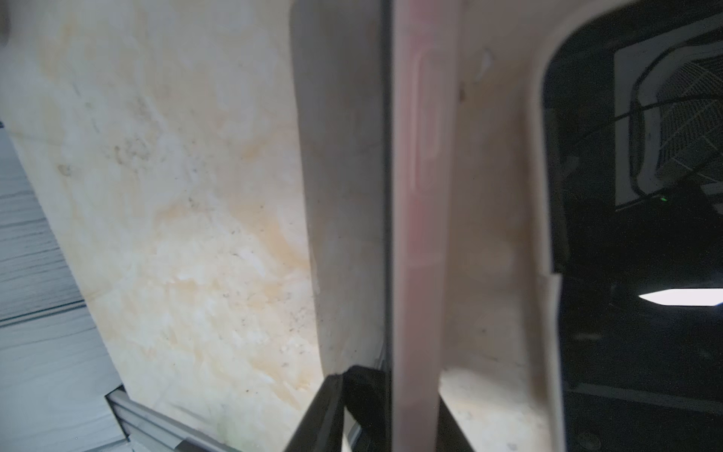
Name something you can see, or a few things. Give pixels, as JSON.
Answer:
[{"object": "pink phone", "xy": [423, 195]}]

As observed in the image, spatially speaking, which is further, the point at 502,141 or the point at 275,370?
the point at 275,370

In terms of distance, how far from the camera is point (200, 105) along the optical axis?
12.7 cm

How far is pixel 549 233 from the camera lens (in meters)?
0.069

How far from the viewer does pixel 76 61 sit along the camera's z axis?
6.60 inches

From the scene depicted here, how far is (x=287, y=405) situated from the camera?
165 mm

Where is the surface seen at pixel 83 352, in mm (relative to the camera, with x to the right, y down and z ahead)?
(-397, 147, 349)

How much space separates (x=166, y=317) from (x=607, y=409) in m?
0.279

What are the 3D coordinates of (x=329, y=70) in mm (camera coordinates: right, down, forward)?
(-15, -58, 93)

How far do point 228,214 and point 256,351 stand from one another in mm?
85

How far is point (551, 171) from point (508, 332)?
51 mm

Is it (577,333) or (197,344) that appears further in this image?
(197,344)

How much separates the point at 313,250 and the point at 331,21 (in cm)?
8.3

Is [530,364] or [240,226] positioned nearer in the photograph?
[530,364]

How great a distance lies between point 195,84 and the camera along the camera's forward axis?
0.408 feet

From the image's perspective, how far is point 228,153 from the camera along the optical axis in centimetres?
12.7

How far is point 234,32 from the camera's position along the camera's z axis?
10.6cm

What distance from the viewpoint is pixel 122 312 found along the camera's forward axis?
0.257m
